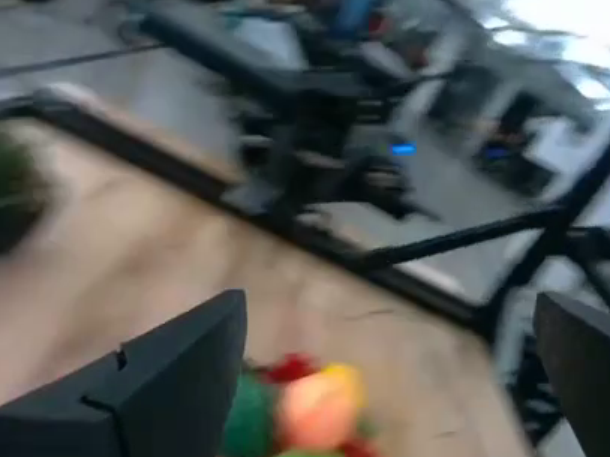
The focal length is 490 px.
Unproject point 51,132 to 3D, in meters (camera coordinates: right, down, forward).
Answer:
(-0.324, -0.124, 0.651)

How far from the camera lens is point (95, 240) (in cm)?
50.8

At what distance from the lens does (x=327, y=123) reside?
51.5cm

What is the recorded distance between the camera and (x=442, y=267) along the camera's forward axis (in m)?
0.847

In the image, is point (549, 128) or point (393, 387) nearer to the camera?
point (393, 387)

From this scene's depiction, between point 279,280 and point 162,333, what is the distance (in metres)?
0.532

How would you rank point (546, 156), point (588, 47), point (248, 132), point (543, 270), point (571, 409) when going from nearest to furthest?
1. point (571, 409)
2. point (248, 132)
3. point (543, 270)
4. point (588, 47)
5. point (546, 156)

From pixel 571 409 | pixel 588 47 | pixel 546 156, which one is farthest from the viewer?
pixel 546 156

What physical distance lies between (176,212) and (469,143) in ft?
12.335

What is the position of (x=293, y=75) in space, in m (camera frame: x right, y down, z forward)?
(-0.012, -0.164, 0.523)

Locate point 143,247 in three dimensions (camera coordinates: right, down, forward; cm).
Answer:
(-17.2, 2.1, 53.6)

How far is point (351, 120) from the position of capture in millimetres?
508

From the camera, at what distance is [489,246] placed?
2.572 feet

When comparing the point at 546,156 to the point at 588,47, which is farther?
the point at 546,156

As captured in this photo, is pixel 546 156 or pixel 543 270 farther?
pixel 546 156

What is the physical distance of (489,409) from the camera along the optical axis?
0.585 metres

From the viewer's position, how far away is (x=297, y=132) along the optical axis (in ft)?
1.697

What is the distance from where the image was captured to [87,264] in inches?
18.60

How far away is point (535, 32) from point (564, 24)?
218 mm

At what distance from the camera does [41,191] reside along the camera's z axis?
43.2 centimetres

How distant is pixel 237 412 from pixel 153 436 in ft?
0.894

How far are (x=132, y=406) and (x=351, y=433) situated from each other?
36.6cm

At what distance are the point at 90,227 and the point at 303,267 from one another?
273 mm
